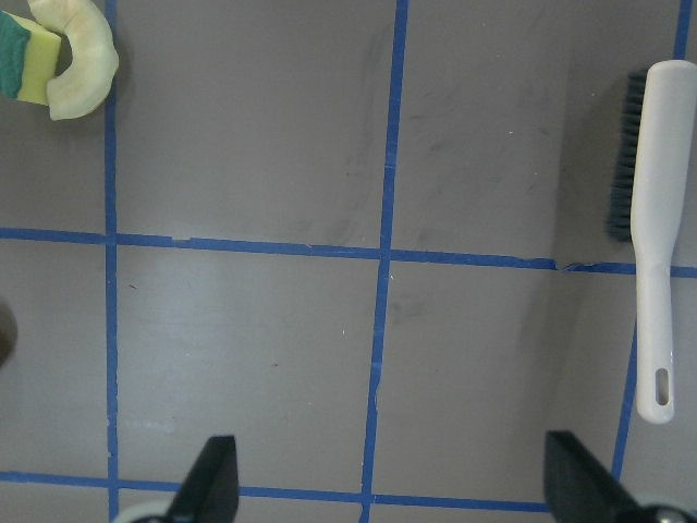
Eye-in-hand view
[request] If the white brush at (660, 218) were nudged toward the picture's centre line, which way would it travel, right or left?
[reply] Left.
[request] Drag the yellow-and-green sponge at (24, 57) horizontally toward the nearest side edge of the frame. Which of its sides is at the front, left or right?
[reply] Left.
[request] Suppose the white brush at (660, 218) is centered in the frame; which way should the camera turn to center the yellow-and-green sponge at (24, 57) instead, right or left?
[reply] Left.
[request] If a loop walks image rows from top to bottom, which of the white brush at (660, 218) or the yellow-and-green sponge at (24, 57) does it hit last?
[reply] The white brush.
